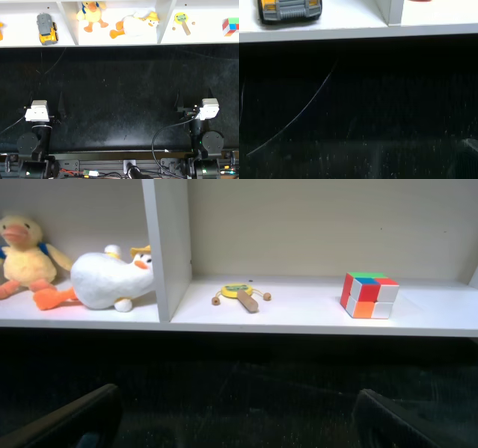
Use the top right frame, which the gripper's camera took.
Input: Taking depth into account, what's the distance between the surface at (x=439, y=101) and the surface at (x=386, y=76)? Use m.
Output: ~0.071 m
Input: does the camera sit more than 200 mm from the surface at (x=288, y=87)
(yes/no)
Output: Yes.
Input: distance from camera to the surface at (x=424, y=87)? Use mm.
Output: Somewhere near 388 mm.
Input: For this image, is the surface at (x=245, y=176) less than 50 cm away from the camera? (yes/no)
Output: Yes.
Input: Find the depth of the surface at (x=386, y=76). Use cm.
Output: Somewhere near 40.1 cm.
